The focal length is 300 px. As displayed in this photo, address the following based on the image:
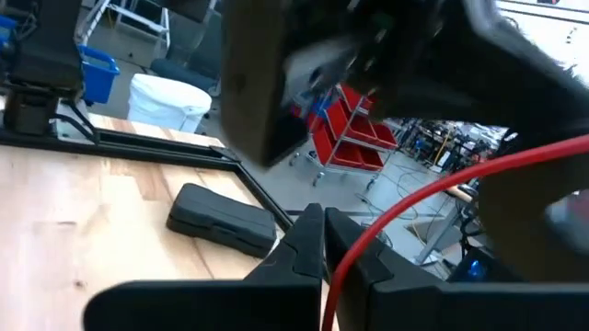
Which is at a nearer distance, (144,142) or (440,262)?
(144,142)

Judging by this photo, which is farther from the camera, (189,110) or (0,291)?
(189,110)

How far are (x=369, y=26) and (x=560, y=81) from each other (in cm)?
6.7

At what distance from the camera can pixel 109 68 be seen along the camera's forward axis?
1658 millimetres

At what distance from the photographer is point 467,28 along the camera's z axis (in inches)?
3.93

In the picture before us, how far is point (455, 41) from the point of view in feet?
0.34

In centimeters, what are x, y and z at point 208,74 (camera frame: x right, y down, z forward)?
(-82.5, -88.0, 280.2)

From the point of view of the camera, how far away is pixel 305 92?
0.09m

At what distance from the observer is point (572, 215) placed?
0.315 ft

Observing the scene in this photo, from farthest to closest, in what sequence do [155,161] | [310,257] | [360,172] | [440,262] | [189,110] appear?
[360,172], [440,262], [189,110], [155,161], [310,257]

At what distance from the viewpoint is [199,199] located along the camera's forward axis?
447 mm

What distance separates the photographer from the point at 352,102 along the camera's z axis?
302.6 cm

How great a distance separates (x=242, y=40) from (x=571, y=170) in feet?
0.34

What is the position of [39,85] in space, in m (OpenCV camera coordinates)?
(-0.351, -0.112, 0.403)

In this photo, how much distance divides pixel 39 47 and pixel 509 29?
49.6cm

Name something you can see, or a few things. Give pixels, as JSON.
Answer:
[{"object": "thin red cord", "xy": [432, 189]}]

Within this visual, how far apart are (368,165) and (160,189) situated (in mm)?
3345

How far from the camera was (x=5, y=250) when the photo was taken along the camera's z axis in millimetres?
287
